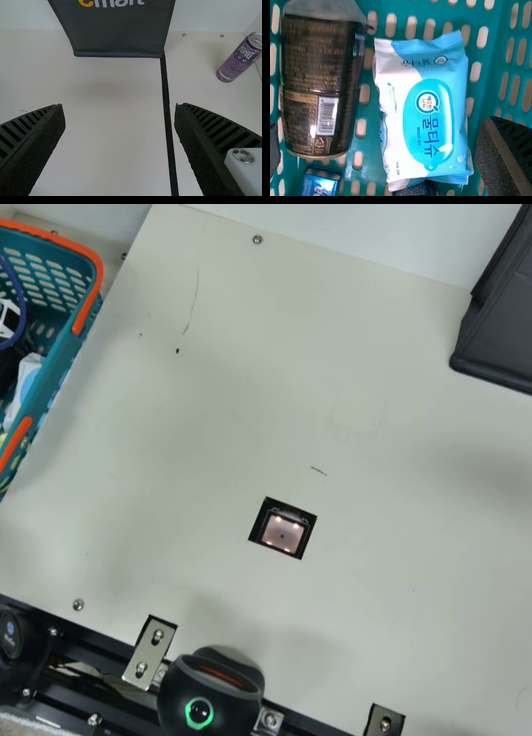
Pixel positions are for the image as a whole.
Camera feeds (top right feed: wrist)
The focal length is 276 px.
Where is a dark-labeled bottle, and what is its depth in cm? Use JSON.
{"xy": [320, 70], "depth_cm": 20.9}
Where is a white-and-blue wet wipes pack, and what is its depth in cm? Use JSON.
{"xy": [425, 111], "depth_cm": 23.6}
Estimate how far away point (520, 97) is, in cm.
22.6
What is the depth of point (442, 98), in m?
0.234
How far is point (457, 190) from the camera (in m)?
0.316
